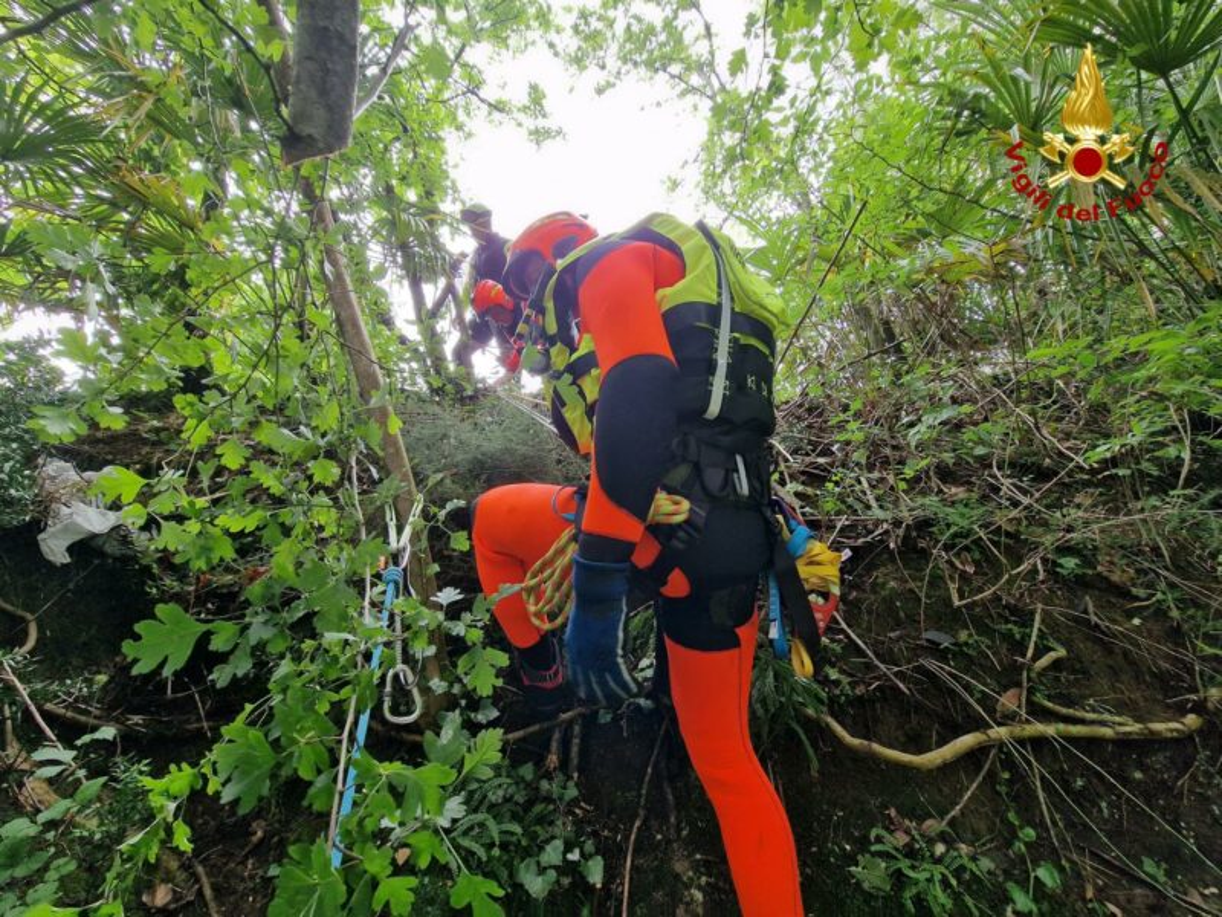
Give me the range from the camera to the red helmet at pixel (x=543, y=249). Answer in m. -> 1.38 metres
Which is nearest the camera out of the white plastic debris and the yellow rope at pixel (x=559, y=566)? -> the yellow rope
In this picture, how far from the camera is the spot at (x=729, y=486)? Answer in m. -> 1.22 metres
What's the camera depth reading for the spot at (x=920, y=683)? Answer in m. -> 1.52 metres
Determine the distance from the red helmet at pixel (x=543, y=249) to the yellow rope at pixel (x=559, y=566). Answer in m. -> 0.77 metres
